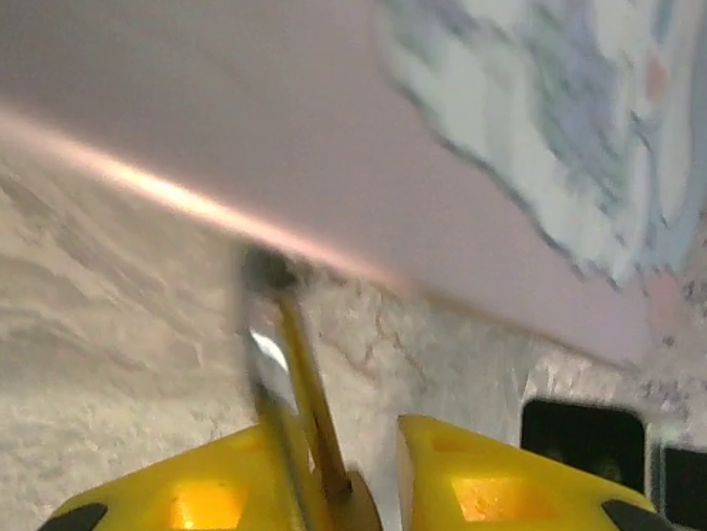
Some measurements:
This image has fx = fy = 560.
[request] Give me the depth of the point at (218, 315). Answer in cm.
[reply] 14.4cm or so.
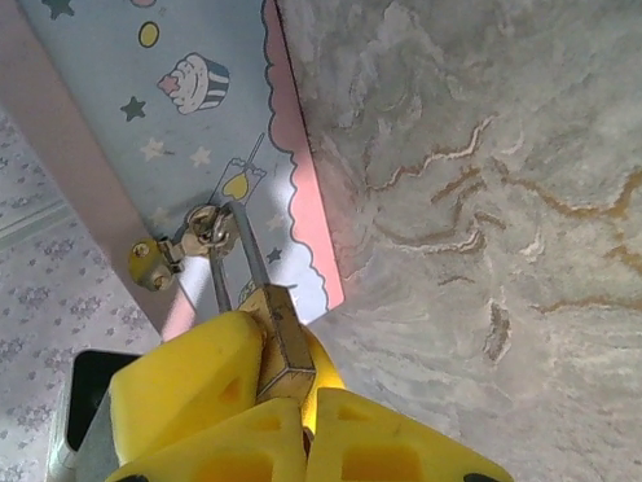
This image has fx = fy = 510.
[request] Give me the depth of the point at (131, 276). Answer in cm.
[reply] 15.6cm or so.
